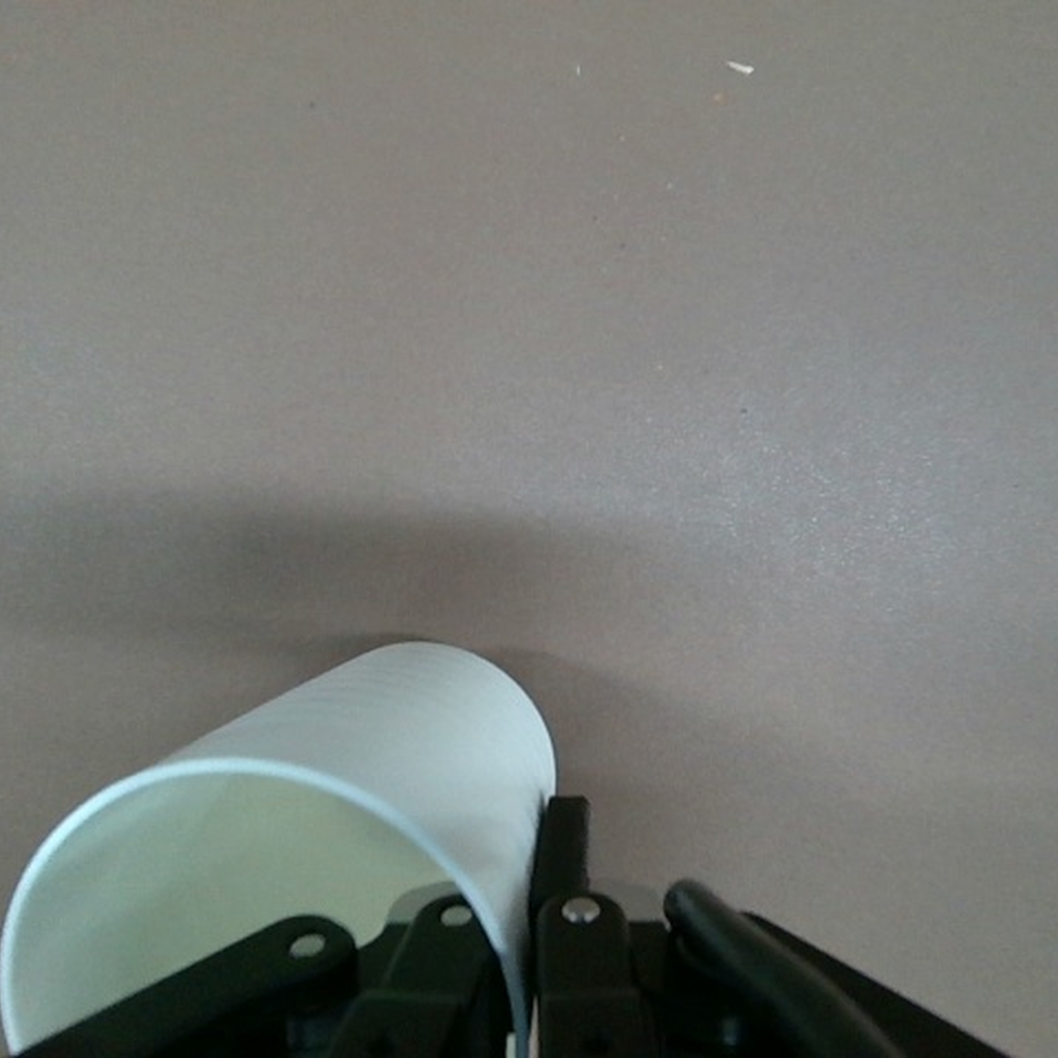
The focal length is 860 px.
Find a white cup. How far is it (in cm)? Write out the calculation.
Location: (393, 776)
Endpoints: (37, 853), (535, 840)
Size in the image = √((535 − 37)² + (853 − 840)²) = 498 px
True size ≈ 7.2 cm
Depth = focal length × true size / size in the image = 860 × 7.2 / 498 = 12.4 cm
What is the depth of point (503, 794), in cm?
14.2
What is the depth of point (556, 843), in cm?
14.1
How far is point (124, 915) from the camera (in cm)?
13.9
